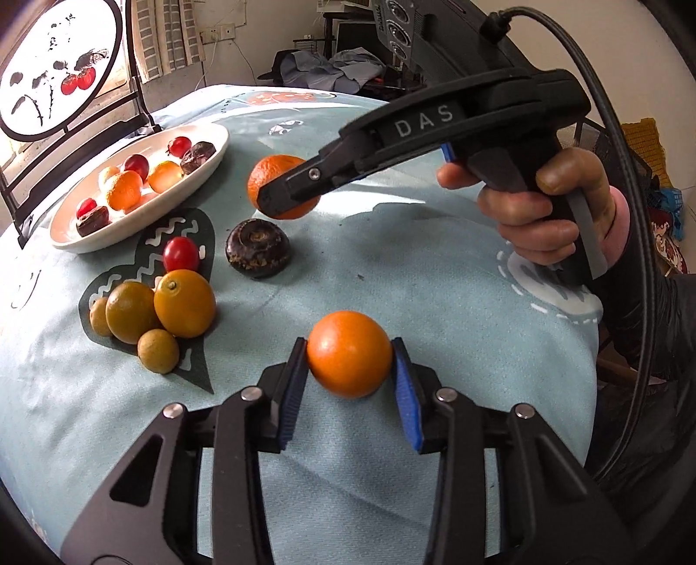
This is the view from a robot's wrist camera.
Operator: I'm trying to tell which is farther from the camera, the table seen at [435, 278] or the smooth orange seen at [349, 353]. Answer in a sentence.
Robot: The table lies farther out.
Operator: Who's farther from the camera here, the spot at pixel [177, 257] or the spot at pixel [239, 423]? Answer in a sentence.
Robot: The spot at pixel [177, 257] lies farther out.
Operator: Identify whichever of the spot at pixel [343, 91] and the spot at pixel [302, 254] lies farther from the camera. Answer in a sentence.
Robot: The farther one is the spot at pixel [343, 91].
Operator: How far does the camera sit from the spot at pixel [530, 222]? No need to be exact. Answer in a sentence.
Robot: That's 5 in.
